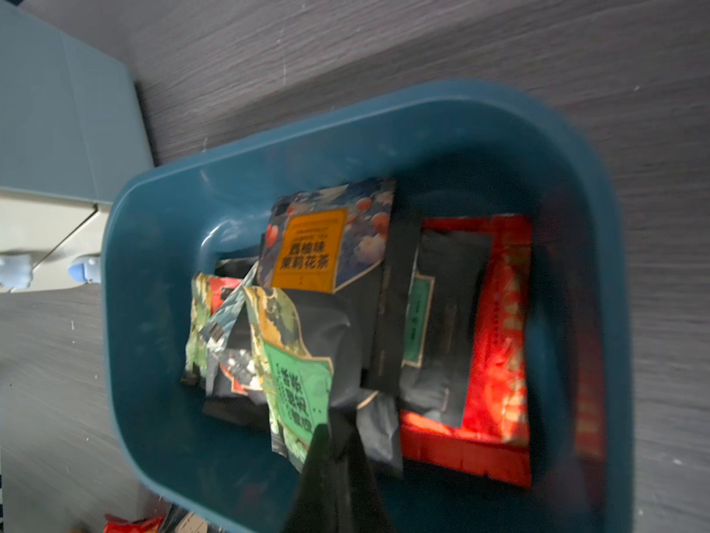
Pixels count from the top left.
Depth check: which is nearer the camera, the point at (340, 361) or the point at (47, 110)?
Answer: The point at (340, 361).
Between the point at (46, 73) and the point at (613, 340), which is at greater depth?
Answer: The point at (46, 73).
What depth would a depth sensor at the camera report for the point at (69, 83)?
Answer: Around 211 mm.
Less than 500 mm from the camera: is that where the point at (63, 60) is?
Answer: Yes.
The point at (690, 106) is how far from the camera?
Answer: Around 117 mm.
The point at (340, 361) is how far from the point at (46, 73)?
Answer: Around 280 mm.
